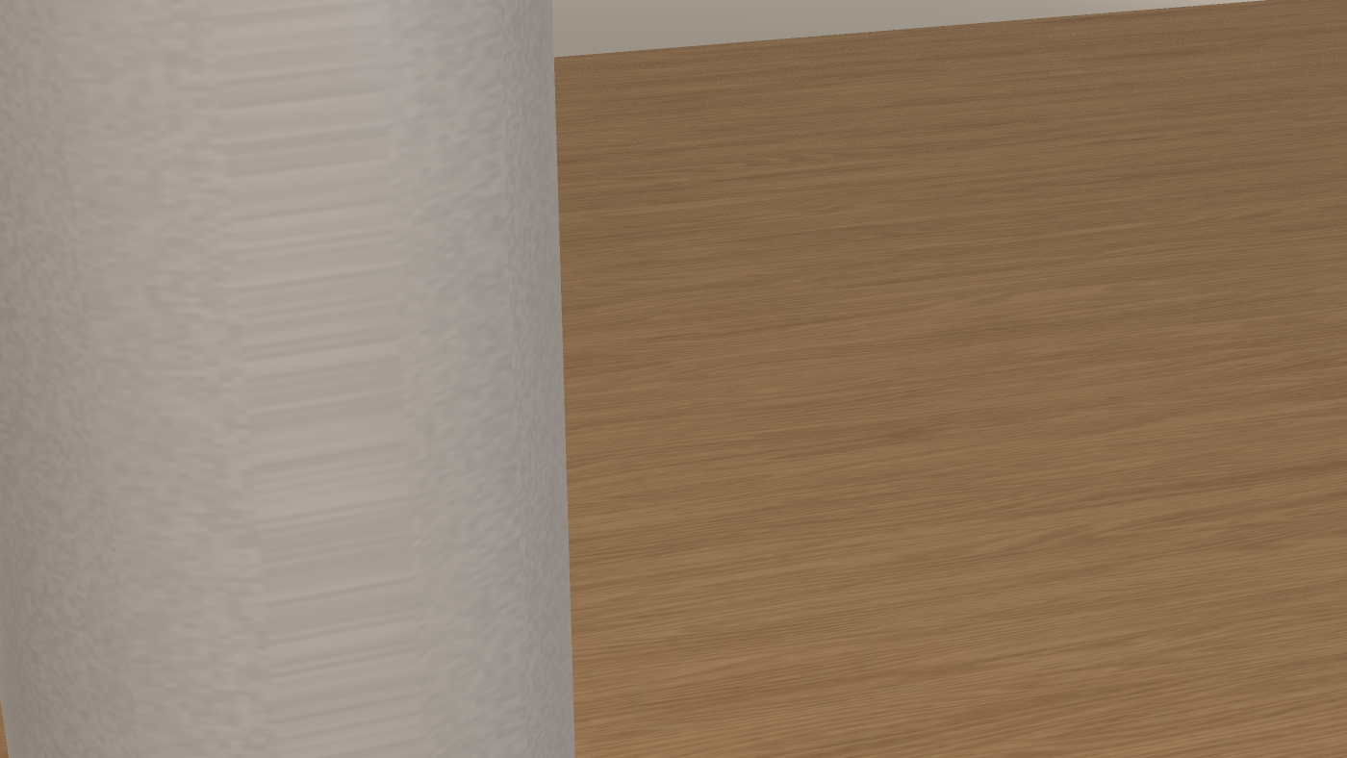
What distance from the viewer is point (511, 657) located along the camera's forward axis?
31.5cm

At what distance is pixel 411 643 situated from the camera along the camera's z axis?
301 millimetres

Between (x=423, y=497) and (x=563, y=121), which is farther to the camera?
(x=563, y=121)

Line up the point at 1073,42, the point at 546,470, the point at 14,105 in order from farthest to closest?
1. the point at 1073,42
2. the point at 546,470
3. the point at 14,105

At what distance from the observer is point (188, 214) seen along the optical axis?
0.271 m

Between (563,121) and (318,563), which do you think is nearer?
(318,563)

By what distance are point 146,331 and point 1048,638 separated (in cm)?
243.8

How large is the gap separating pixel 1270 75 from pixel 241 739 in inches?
189.16

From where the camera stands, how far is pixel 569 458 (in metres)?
3.101

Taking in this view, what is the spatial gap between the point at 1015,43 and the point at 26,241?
195.31 inches

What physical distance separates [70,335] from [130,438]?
0.014 m

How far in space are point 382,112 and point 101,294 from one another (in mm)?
39

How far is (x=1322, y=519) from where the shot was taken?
2935 mm

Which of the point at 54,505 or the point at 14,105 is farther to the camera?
the point at 54,505

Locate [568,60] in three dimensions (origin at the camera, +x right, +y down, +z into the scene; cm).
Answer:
(-21.9, -66.4, 498.7)

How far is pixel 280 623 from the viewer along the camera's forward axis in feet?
0.961

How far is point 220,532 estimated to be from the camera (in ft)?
0.945

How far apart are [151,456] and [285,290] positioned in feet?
0.089

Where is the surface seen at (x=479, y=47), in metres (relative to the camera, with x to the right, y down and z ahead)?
(-0.023, -0.039, 0.280)

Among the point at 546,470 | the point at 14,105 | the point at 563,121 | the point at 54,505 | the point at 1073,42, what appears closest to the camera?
the point at 14,105

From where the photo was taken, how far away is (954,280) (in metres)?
3.736

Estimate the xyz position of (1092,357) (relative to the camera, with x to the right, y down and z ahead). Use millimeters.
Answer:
(601, -31, 3435)

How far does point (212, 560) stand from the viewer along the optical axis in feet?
0.950
